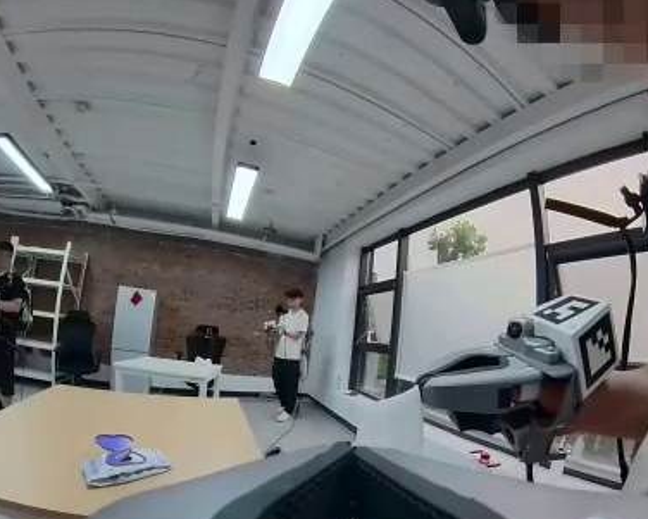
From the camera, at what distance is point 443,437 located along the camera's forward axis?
1746mm

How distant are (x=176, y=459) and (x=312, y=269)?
4487 mm

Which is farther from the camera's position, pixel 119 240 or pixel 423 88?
pixel 119 240

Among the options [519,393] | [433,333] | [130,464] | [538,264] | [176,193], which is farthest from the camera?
[176,193]

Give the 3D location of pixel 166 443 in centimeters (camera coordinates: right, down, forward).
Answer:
(-55.2, 58.2, 66.6)

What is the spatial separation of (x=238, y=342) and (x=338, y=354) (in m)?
1.780

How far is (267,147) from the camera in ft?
8.609

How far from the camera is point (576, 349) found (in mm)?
140

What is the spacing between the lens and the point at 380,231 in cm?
358.8

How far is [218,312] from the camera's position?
13.799 feet

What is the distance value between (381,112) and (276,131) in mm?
953

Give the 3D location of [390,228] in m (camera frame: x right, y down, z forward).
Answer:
(0.874, -0.431, 3.456)

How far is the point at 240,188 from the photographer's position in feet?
8.898

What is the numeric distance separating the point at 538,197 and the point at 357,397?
309.5 cm

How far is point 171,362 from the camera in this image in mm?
2169

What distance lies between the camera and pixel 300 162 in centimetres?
283.0

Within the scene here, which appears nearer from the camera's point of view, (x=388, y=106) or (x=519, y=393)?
(x=519, y=393)

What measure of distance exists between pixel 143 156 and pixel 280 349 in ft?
9.434

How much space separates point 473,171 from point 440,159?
357 millimetres

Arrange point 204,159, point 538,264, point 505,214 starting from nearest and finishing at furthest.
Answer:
1. point 538,264
2. point 505,214
3. point 204,159

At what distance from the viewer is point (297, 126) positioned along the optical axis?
2313 millimetres

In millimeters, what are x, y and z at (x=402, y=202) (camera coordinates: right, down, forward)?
(876, -668, 2928)

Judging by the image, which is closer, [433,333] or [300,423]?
[433,333]
